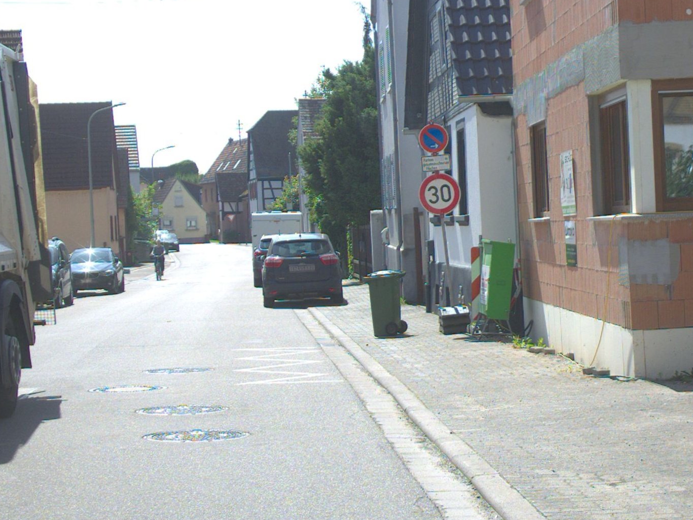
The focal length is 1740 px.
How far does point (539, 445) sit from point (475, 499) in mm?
2022

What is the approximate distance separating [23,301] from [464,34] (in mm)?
13537

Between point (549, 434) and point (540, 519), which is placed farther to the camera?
point (549, 434)

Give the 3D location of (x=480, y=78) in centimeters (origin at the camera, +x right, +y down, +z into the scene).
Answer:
(187, -251, 2415)

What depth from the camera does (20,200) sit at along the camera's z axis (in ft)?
50.9

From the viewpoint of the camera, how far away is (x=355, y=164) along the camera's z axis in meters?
52.1

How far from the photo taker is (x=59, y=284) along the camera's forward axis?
17.5 metres

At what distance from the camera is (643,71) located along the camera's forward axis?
1564 centimetres

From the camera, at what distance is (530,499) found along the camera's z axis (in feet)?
32.2

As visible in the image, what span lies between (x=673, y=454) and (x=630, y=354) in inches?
204

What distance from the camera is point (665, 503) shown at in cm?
958

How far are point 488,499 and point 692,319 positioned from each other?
20.2ft

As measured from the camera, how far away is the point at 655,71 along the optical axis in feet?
51.3

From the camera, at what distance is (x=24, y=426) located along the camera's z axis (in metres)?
14.5

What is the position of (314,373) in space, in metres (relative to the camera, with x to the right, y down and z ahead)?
(-0.36, 1.26, 19.39)

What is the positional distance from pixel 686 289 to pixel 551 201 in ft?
21.1

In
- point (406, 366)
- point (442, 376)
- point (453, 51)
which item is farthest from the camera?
point (453, 51)

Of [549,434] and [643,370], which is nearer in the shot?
[549,434]

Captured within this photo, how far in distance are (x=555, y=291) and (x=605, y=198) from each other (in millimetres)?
4086

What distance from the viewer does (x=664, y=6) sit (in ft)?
51.3

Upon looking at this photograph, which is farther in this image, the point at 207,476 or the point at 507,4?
the point at 507,4

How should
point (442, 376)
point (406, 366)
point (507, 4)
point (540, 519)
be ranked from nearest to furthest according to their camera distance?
point (540, 519), point (442, 376), point (406, 366), point (507, 4)

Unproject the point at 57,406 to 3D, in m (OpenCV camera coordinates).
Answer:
(-2.69, 1.35, 16.20)
